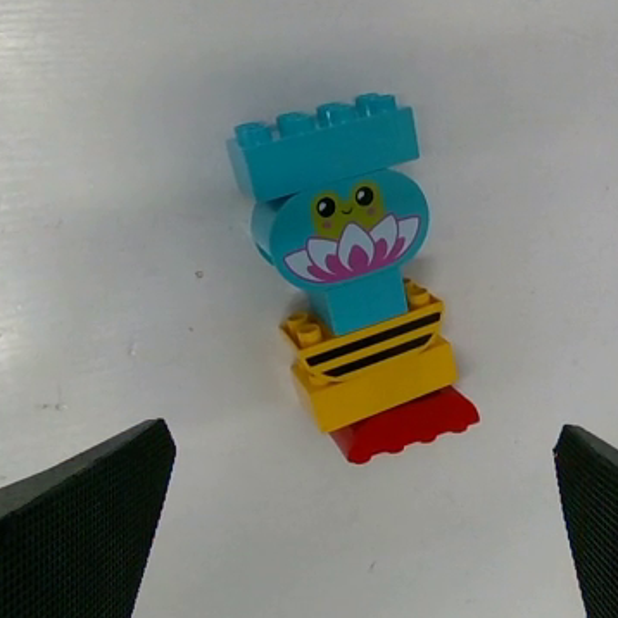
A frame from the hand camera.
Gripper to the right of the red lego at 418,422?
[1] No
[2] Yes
[1]
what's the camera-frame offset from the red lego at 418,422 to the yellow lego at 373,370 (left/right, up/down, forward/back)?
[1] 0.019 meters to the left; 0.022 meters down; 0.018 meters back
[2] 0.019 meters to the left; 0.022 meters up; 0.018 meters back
[2]
